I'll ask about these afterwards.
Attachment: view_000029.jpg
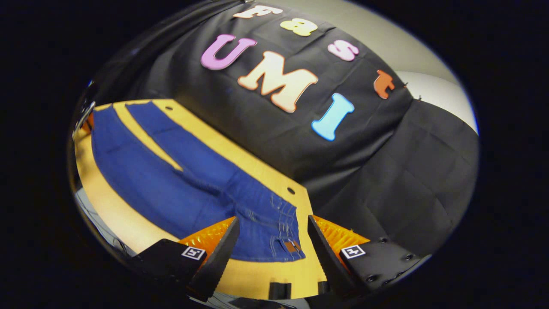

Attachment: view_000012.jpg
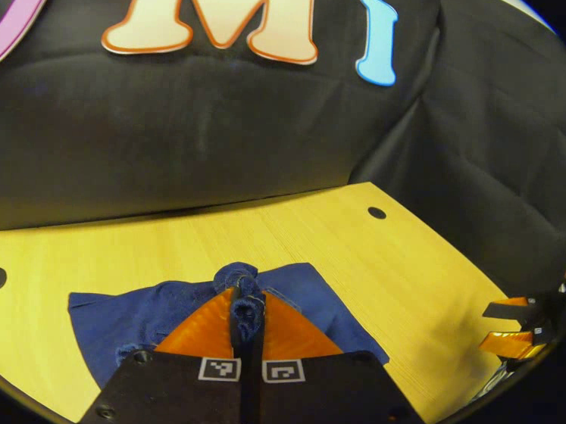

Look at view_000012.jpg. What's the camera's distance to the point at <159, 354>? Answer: 6.6 cm
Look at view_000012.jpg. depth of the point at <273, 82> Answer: 33.2 cm
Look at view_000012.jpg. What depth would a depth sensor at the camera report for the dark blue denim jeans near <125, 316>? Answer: 23.7 cm
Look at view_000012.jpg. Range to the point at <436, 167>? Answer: 63.9 cm
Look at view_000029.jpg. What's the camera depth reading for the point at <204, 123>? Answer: 72.8 cm
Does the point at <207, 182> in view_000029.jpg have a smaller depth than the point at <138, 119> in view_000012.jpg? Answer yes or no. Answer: no
